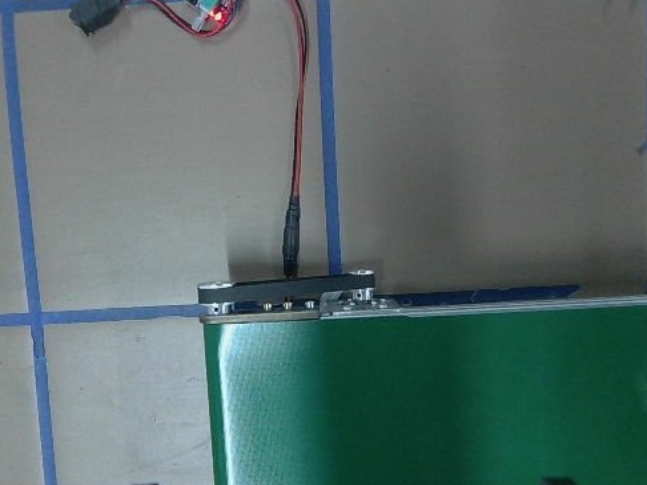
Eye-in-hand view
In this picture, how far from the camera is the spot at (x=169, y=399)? The depth at the spot at (x=169, y=399) is 0.482m.
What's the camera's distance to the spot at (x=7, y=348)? The camera is separated from the spot at (x=7, y=348) by 0.478m.
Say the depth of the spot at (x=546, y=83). The distance between the camera and the spot at (x=546, y=83) comes out to 0.478m.
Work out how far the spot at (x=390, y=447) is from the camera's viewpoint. The camera is separated from the spot at (x=390, y=447) by 0.413m.
